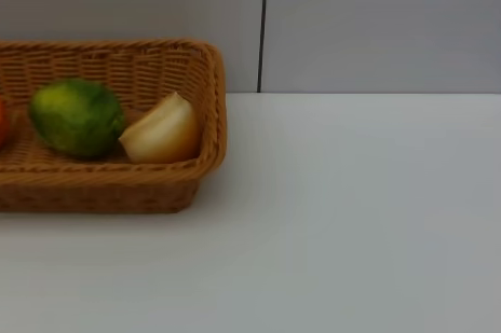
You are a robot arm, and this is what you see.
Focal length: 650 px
Query: I'm curious how wide the green fruit is.
A: 7.7 centimeters
B: 14.2 centimeters
Result: A
